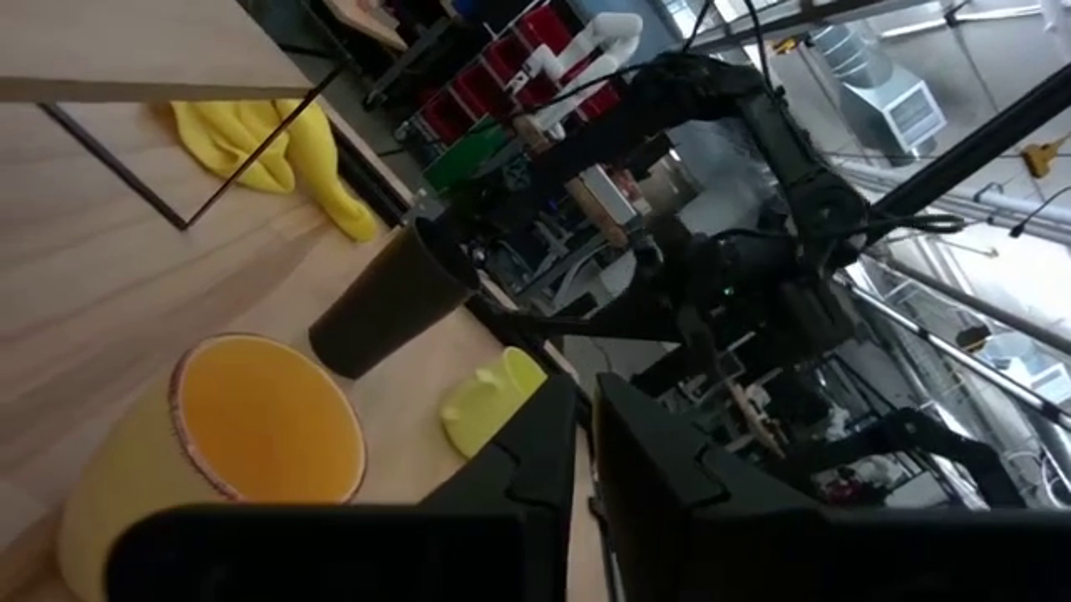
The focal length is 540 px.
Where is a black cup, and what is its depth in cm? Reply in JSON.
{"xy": [419, 281], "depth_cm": 40.0}
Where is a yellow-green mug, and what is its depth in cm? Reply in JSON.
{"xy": [240, 433], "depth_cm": 23.8}
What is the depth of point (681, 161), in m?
4.022
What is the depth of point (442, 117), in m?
3.571
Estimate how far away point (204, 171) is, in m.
0.460
